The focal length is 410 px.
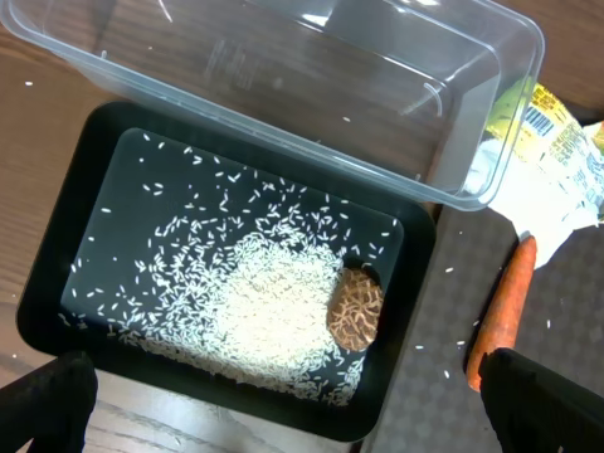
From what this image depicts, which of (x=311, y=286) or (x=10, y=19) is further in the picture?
(x=311, y=286)

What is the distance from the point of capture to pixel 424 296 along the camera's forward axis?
348 millimetres

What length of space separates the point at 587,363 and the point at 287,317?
27.0 centimetres

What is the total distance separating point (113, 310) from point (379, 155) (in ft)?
0.820

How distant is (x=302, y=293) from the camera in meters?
0.335

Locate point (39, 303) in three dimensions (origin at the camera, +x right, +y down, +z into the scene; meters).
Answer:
(-0.196, 0.058, 0.297)

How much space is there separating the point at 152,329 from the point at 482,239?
0.285 metres

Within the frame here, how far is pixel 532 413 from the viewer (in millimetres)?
78

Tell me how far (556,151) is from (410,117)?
0.389 ft

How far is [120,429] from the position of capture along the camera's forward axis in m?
0.316

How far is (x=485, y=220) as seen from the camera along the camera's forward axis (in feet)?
1.171

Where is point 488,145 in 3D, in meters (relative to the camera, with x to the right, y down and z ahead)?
(0.126, -0.055, 0.279)

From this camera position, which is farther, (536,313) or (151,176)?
(536,313)

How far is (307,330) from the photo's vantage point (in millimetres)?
335

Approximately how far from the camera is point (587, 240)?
0.369 meters

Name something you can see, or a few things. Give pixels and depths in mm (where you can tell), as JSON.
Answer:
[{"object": "black bin", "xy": [49, 269], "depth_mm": 298}, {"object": "clear tub", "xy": [263, 88]}]

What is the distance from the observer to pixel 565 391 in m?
0.072

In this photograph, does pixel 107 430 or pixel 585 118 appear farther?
pixel 585 118
